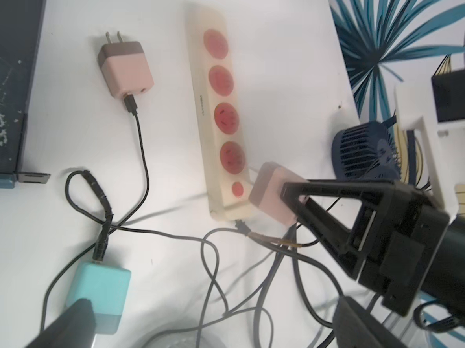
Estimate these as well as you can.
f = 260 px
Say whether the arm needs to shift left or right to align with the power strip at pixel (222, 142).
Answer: I'd say right.
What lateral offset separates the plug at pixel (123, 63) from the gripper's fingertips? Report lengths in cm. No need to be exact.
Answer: Around 9 cm to the left.
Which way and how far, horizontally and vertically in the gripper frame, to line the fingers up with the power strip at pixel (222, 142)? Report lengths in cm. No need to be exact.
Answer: Shift 1 cm to the right and 4 cm down.
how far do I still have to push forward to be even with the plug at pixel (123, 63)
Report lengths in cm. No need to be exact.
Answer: Roughly 21 cm ahead of the tips.
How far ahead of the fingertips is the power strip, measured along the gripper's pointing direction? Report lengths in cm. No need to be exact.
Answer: The power strip: 22 cm.
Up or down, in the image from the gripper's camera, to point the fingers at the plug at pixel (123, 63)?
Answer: Needs to go up.
